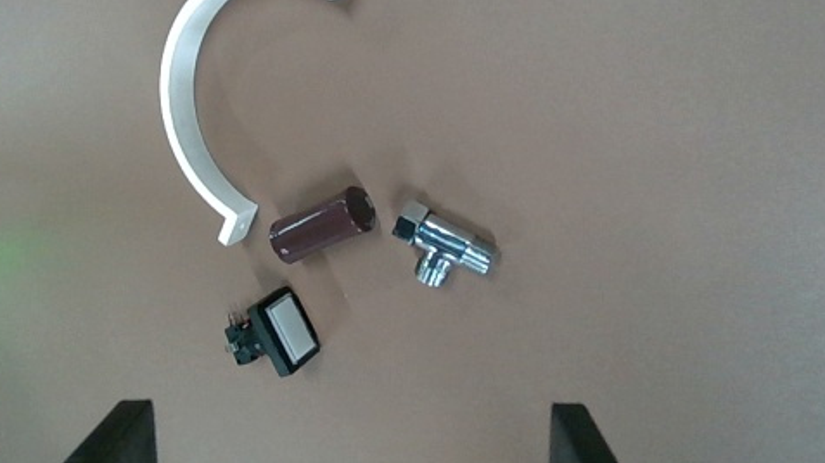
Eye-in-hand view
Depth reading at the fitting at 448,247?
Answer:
37.9 cm
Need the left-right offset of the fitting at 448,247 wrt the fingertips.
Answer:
Right 4.0 cm
